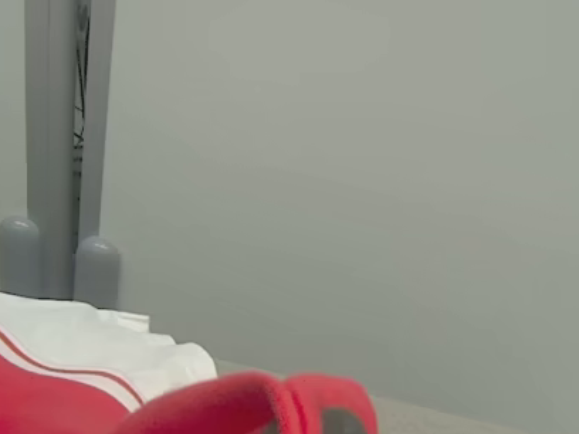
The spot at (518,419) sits 66.9 cm from the camera.
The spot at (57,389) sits 27.8 cm from the camera.
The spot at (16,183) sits 62.6 cm from the camera.
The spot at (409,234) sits 60.5 cm from the camera.
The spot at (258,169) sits 59.9 cm from the camera.
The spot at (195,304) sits 66.0 cm from the camera.
